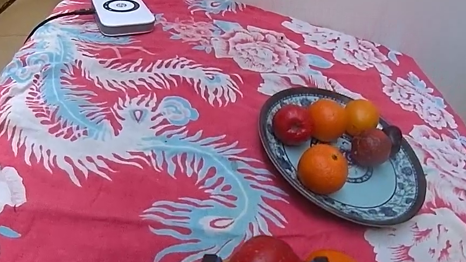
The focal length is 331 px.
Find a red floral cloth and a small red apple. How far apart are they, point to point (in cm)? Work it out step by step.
Red floral cloth: pixel (71, 158), depth ≈ 18.7 cm
Small red apple: pixel (293, 123), depth ≈ 23.2 cm
Difference across the image ≈ 14.6 cm
Depth difference = 23.2 - 18.7 = 4.5 cm
Total distance = √(difference across the image² + depth difference²) = √(14.6² + 4.5²) = 15.3 cm
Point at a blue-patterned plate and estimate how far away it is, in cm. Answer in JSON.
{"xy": [389, 197], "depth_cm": 24.7}
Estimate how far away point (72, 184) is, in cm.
17.5
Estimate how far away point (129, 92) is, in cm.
24.1
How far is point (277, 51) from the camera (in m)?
0.36
